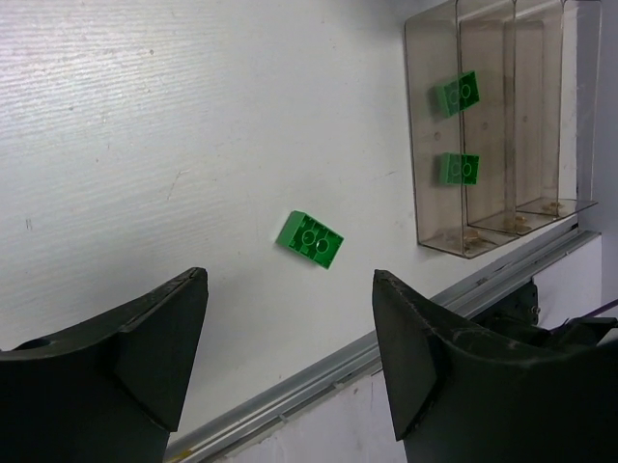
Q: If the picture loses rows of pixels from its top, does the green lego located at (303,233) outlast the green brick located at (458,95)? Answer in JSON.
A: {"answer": "yes"}
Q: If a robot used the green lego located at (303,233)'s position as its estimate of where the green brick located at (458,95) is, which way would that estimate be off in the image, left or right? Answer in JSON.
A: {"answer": "left"}
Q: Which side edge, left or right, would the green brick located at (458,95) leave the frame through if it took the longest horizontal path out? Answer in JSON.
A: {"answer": "left"}
